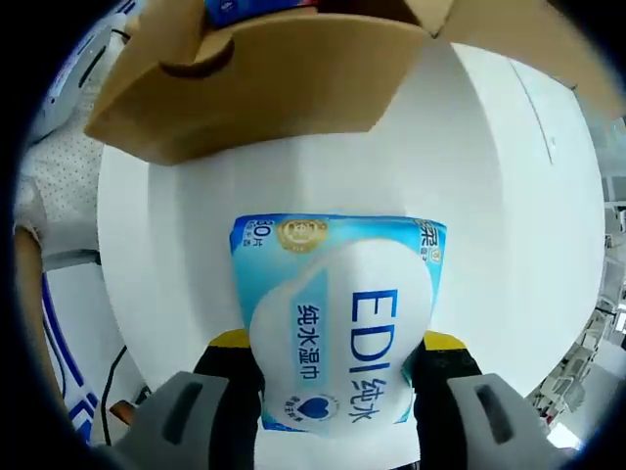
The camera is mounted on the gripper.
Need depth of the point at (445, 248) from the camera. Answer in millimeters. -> Its depth is about 130 mm.
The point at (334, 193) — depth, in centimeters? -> Estimated at 12.4 cm.
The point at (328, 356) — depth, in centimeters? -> Roughly 6.3 cm from the viewpoint.
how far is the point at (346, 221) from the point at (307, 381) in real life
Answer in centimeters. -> roughly 6.0 cm
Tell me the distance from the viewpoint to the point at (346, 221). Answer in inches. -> Maybe 2.6 in.
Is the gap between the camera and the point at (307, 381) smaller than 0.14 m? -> Yes
